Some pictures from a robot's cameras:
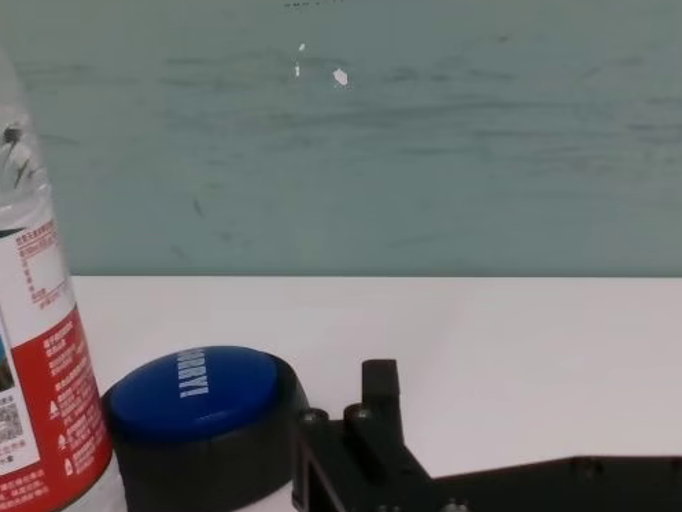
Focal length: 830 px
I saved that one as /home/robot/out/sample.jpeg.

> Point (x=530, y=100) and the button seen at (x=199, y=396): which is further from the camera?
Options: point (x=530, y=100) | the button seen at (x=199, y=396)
point (x=530, y=100)
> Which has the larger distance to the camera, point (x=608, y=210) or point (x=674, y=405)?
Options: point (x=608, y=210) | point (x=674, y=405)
point (x=608, y=210)
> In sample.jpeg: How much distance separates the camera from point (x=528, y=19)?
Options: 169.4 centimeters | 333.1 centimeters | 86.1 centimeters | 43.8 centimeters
43.8 centimeters
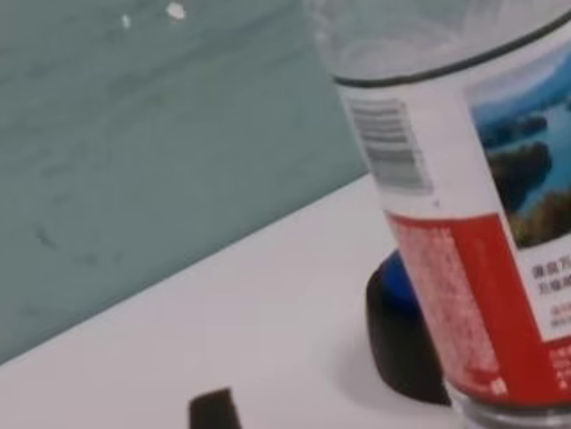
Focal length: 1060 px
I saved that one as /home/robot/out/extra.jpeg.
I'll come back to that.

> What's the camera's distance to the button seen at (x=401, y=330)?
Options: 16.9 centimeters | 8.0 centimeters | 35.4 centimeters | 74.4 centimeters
35.4 centimeters
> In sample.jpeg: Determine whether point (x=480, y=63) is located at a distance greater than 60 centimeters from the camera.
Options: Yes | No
No
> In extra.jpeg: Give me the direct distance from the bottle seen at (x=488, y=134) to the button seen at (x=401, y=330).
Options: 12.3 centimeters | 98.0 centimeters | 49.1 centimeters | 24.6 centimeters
12.3 centimeters
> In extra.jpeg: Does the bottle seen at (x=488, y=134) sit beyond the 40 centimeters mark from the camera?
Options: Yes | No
No
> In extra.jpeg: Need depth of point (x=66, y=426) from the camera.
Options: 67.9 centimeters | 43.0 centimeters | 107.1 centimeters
43.0 centimeters
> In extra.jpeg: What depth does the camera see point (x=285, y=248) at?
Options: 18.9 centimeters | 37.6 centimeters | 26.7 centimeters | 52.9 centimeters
52.9 centimeters
